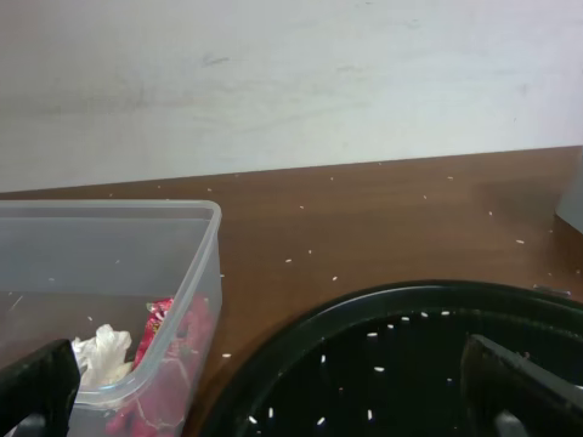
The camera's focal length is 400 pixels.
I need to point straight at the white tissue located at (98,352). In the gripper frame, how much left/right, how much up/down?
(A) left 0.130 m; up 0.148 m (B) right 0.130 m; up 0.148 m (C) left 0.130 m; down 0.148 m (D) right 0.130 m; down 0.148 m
C

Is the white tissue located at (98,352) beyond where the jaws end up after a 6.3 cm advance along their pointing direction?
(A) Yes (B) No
A

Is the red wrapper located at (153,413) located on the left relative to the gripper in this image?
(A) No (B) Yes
B

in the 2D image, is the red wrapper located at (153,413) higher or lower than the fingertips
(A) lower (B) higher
A

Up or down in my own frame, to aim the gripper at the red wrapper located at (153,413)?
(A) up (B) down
B

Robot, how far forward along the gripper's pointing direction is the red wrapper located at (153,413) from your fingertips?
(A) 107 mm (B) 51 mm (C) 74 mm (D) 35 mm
C

